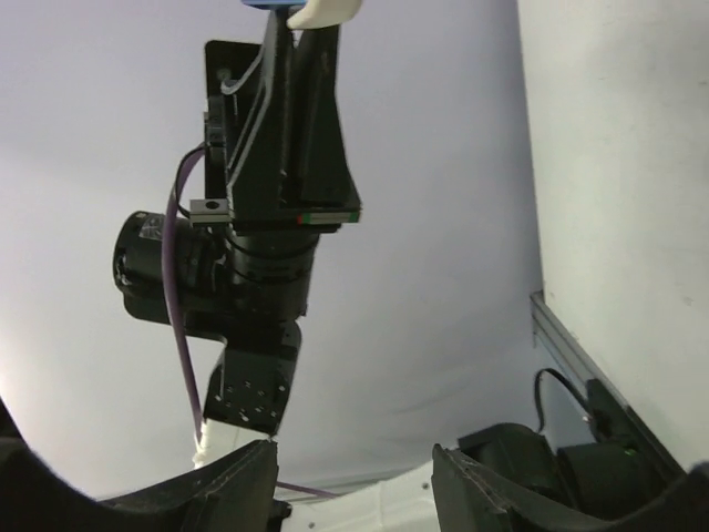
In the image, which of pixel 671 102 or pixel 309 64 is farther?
pixel 671 102

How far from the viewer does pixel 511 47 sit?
488 millimetres

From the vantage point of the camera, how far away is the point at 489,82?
0.496 m

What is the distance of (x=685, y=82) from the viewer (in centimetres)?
24.0

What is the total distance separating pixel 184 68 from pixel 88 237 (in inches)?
10.30

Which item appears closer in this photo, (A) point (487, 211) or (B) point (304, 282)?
(B) point (304, 282)

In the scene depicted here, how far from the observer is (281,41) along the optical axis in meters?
0.147

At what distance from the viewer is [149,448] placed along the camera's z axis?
684 millimetres

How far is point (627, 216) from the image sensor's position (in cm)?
33.5

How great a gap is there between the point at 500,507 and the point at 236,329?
0.752ft

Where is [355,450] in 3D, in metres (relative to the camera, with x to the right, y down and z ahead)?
(0.004, 0.289, 0.676)

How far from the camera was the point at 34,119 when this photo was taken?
52.8 cm

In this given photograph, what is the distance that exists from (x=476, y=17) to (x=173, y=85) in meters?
0.355

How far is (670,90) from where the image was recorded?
0.253m

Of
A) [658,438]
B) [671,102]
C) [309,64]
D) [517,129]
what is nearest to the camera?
[309,64]

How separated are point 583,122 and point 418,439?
498 millimetres

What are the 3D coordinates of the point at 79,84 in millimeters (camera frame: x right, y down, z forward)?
(-326, -215, 515)

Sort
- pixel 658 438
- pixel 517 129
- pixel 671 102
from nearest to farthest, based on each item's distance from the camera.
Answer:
pixel 671 102, pixel 658 438, pixel 517 129

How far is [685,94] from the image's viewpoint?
0.793 feet

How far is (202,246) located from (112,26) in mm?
399

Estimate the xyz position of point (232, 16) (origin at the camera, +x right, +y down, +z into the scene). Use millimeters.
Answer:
(-134, -277, 482)

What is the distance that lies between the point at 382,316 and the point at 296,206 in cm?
41.0

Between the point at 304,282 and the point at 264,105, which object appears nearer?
the point at 264,105
